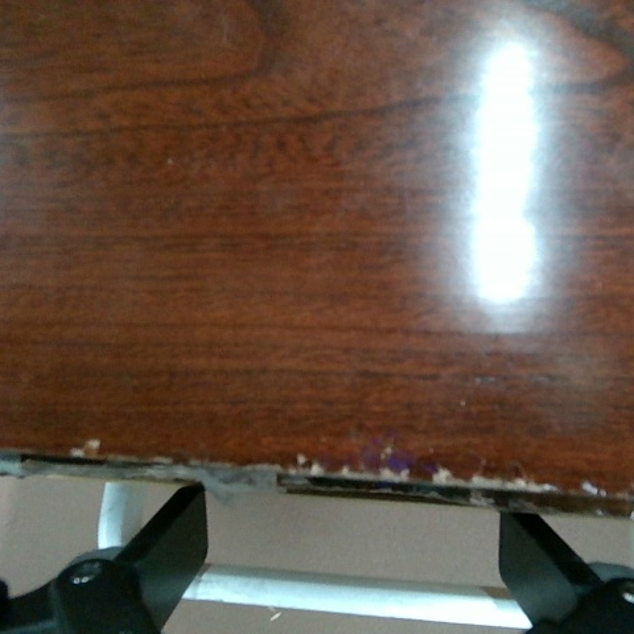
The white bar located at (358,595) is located 4 cm from the end effector's fingertips.
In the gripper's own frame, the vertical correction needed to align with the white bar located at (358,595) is 4 cm down.
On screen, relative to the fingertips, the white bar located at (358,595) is lower.
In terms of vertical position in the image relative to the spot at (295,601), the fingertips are further up.
